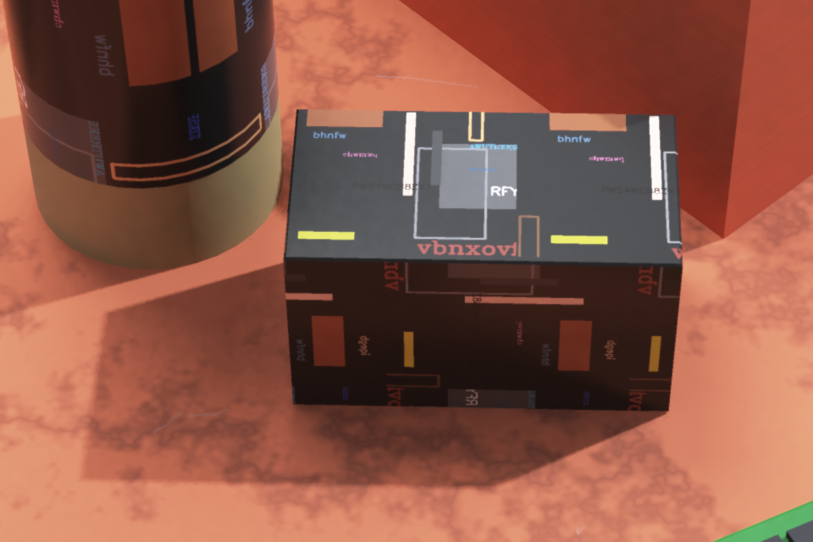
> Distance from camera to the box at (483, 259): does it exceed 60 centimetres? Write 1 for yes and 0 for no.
1
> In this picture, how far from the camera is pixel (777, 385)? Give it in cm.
About 86.9 centimetres.
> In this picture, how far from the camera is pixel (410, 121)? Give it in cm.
Around 85.2 centimetres.
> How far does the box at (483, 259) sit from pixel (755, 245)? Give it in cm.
approx 13.9 centimetres
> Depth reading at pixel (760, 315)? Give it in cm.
Roughly 88.9 centimetres from the viewpoint.
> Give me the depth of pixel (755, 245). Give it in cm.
Close to 91.1 centimetres.
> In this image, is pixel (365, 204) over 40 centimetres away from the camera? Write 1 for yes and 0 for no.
1
